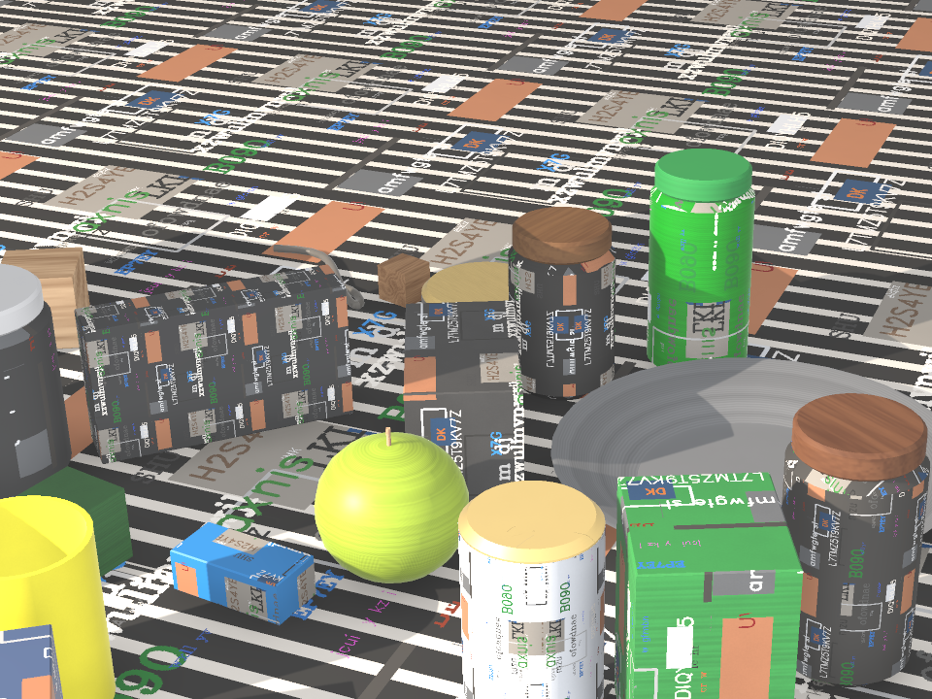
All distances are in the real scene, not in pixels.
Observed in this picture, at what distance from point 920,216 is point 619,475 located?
48.1cm

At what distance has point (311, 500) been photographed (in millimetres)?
1044

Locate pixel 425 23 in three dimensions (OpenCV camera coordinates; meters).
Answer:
(-0.043, -0.351, 1.918)

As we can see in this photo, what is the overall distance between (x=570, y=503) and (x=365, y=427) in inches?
13.30

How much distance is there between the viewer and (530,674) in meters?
0.795

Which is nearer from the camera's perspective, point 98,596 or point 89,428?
point 98,596

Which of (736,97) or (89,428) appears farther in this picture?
(736,97)

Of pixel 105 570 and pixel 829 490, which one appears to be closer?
pixel 829 490

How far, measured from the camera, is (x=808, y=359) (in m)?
1.189

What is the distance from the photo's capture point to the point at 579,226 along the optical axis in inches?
44.02

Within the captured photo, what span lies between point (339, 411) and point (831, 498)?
0.399 metres

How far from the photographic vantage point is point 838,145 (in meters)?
1.553

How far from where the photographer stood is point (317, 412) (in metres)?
1.128

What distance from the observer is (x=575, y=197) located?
1459mm

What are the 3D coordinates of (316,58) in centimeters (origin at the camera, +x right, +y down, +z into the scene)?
(-15.2, -29.7, 181.5)

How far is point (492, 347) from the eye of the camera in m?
1.053

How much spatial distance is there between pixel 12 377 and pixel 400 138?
647 mm
